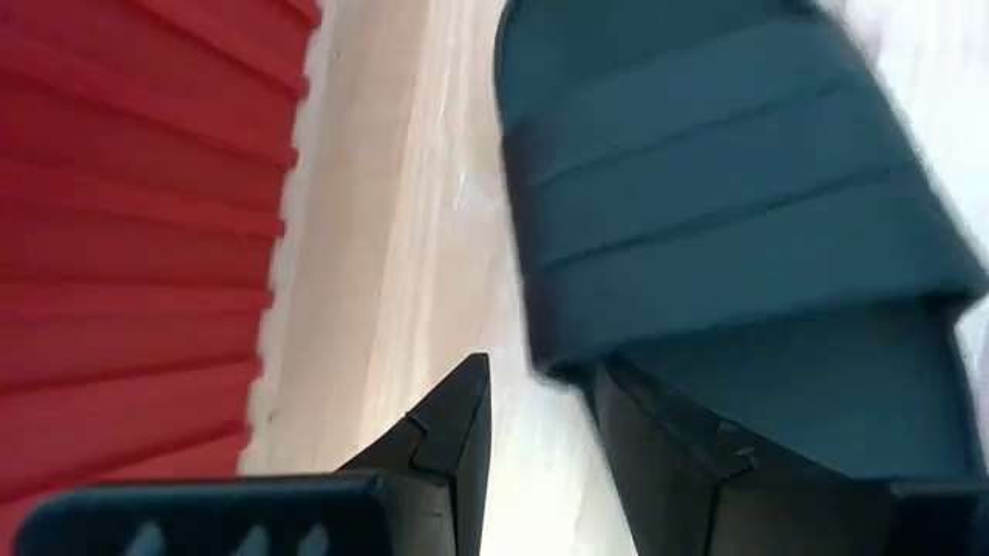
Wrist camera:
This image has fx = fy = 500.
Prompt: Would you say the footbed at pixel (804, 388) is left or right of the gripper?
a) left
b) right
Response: b) right

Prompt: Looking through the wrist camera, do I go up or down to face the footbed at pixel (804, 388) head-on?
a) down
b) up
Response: a) down

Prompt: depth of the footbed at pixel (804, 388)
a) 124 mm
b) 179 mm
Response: a) 124 mm

